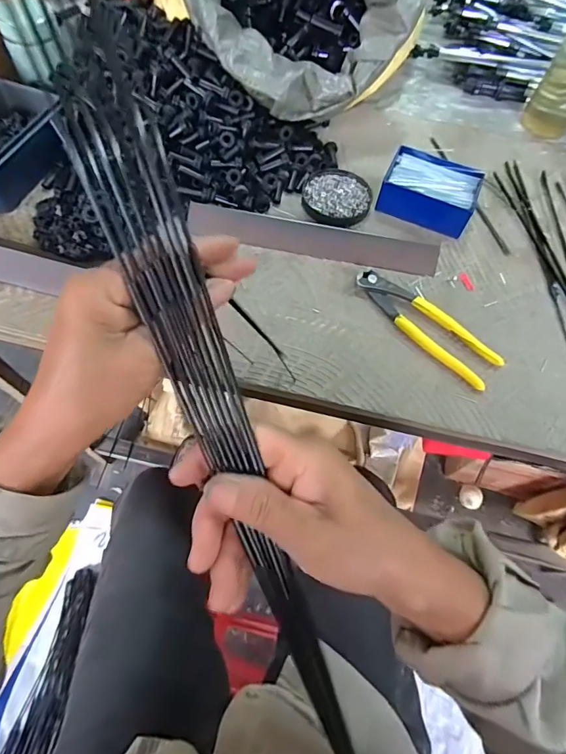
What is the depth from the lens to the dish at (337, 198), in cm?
55.0
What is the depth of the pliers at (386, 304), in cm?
45.6
